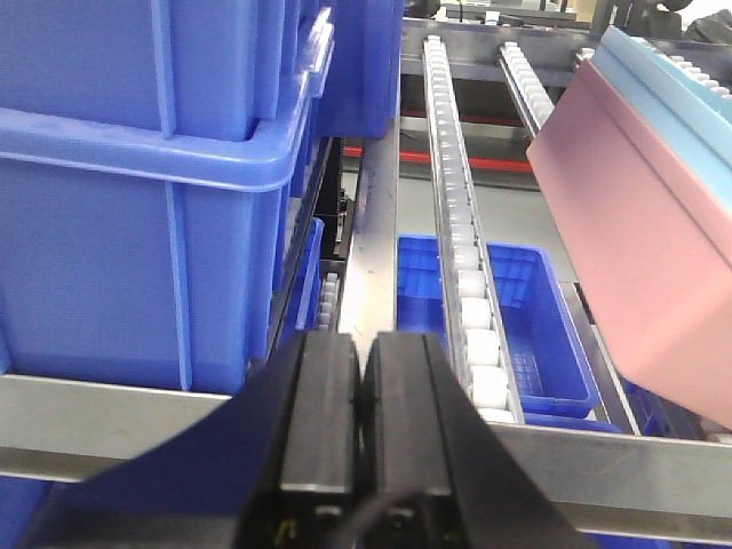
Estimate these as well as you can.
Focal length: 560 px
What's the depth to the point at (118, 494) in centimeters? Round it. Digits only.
6
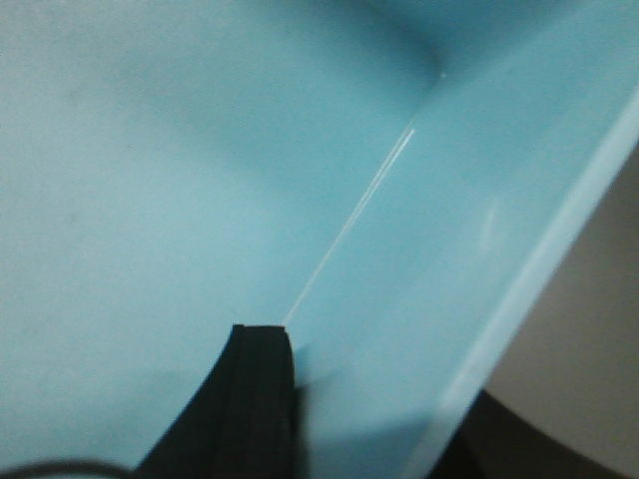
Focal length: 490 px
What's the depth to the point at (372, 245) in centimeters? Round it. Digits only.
13
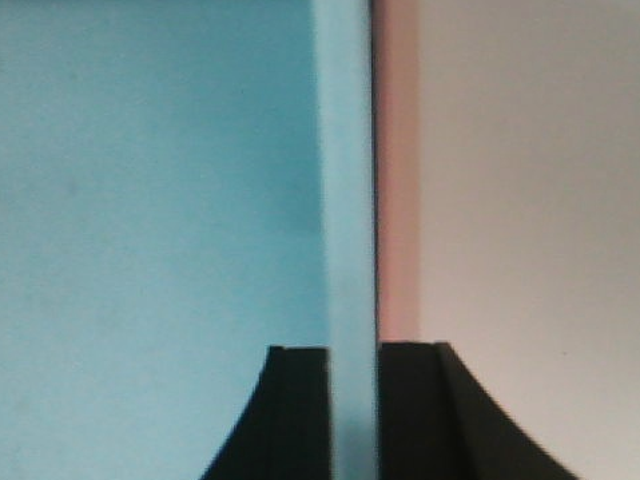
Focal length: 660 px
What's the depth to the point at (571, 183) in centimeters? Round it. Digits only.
25
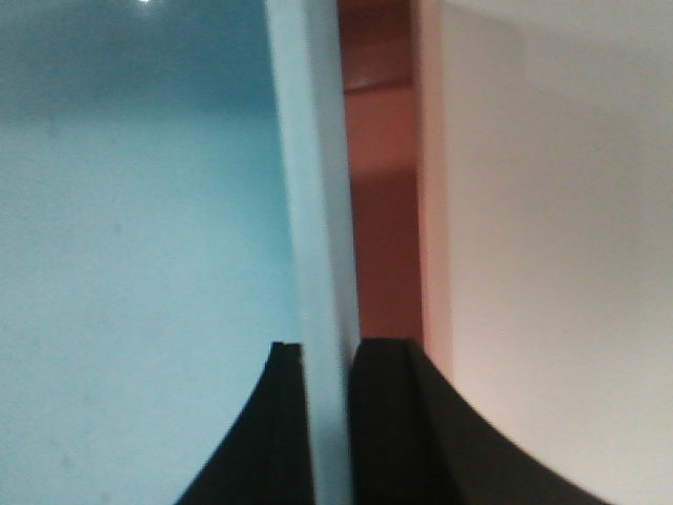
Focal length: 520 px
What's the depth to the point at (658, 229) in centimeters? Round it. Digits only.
23
